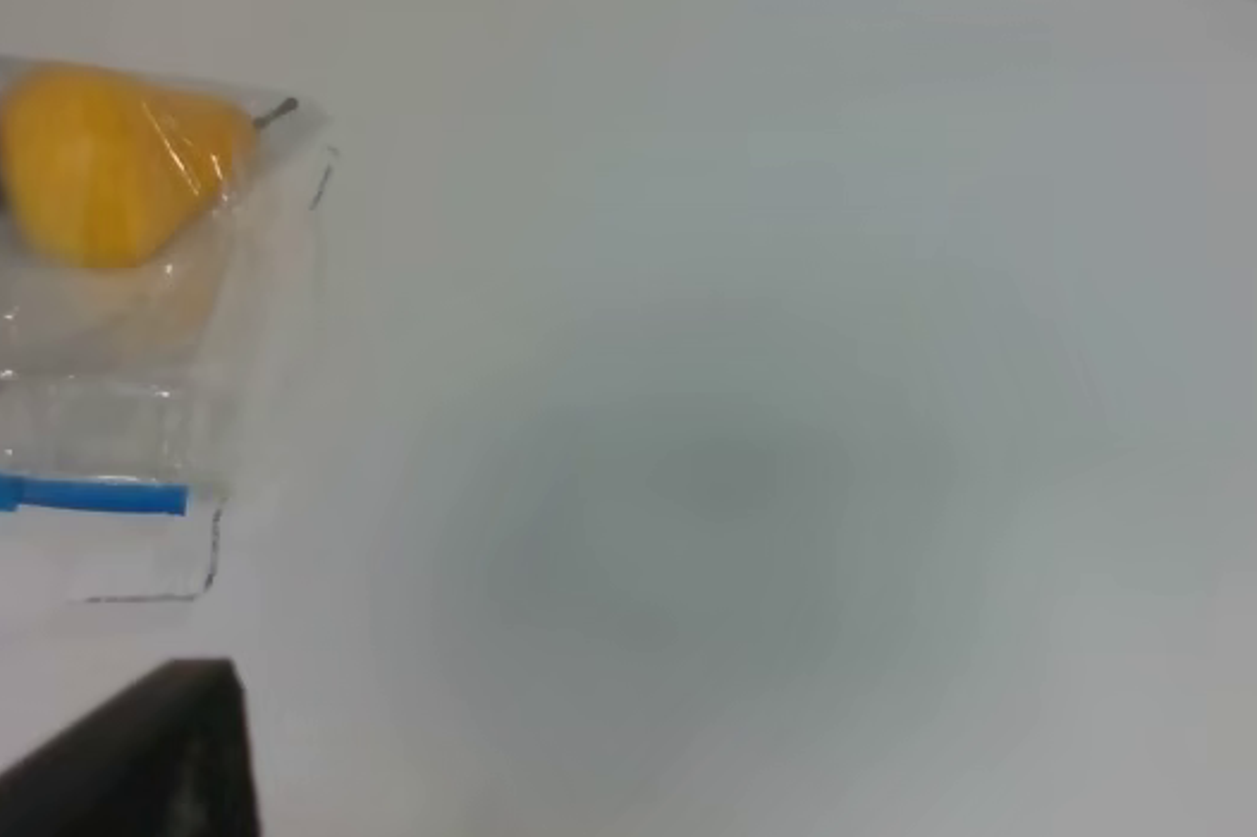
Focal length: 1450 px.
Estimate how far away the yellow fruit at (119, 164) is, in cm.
53.0
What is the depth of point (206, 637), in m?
0.435
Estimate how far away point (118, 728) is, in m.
0.102
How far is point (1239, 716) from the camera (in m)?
0.444
